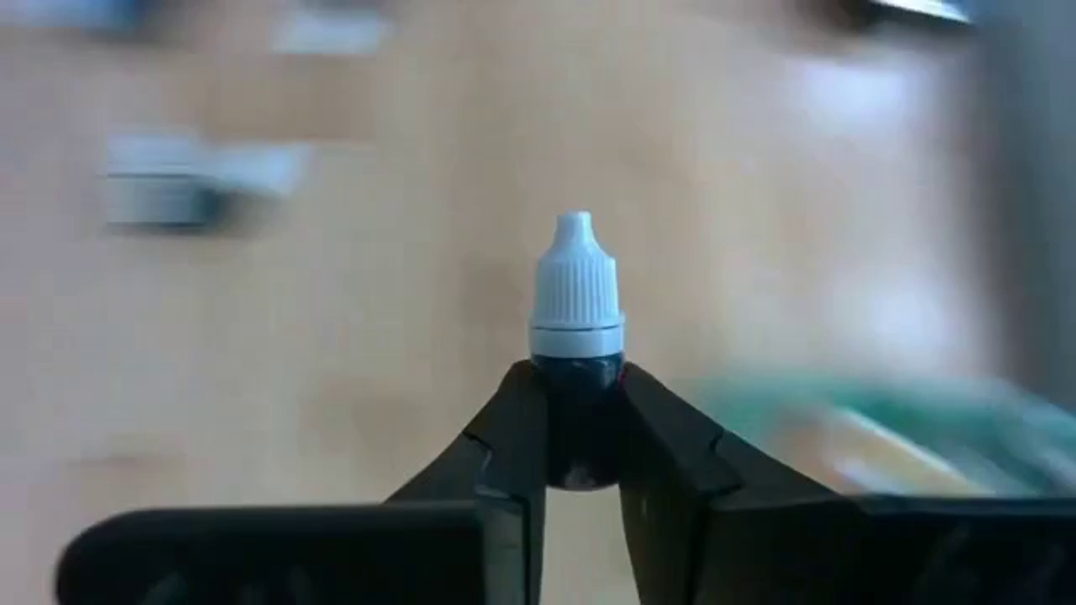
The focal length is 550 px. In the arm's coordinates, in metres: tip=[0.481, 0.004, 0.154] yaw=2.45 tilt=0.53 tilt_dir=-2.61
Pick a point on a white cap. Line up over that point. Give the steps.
White cap: pixel (575, 303)
Where the gripper would land: (586, 393)
Offset right in the picture ≈ -0.008 m
Offset up in the picture ≈ 0.016 m
Picture right, in the arm's axes = (cos(yaw), sin(yaw)) = (cos(2.45), sin(2.45)) = (-0.770, 0.638)
Picture up, in the arm's axes = (-sin(yaw), cos(yaw)) = (-0.638, -0.770)
Move = offset right · picture right + offset up · picture up = -0.008 · (-0.770, 0.638) + 0.016 · (-0.638, -0.770) = (-0.004, -0.017) m
Goal = tip + move = (0.481, 0.004) + (-0.004, -0.017) = (0.477, -0.013) m
Distance to move = √((-0.004)² + (-0.017)²) = 0.017 m
Lined up to begin with (within 0.02 m)? 0.017 < 0.02, so yes
